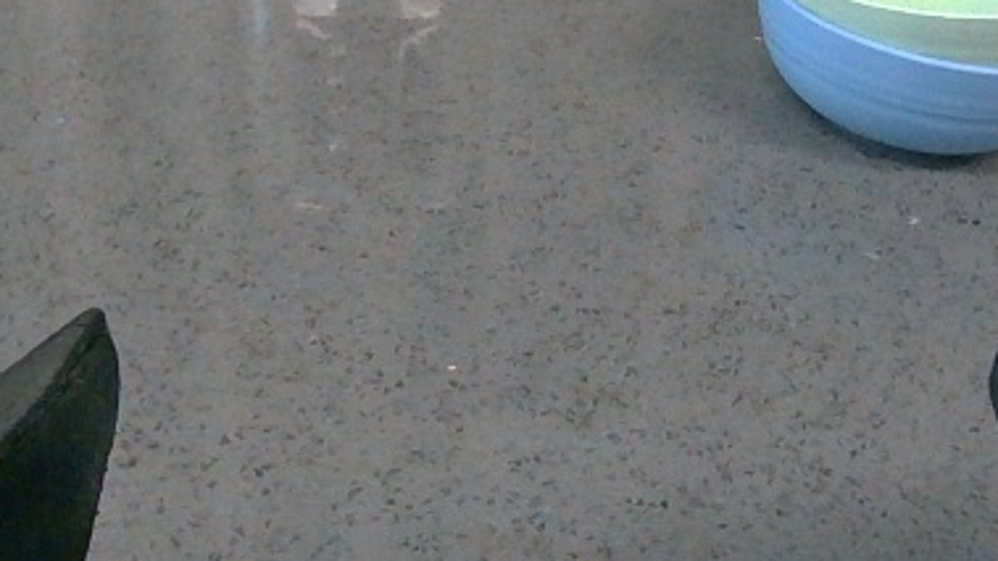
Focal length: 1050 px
**Question:** What lateral correction lines the TCP up with the blue bowl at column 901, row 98? Measure in centimeters.
**Answer:** 15.5 cm to the right.

**Question:** fingertips to the blue bowl, forward component along the approach axis only? Measure in centimeters.
**Answer:** Around 25.3 cm.

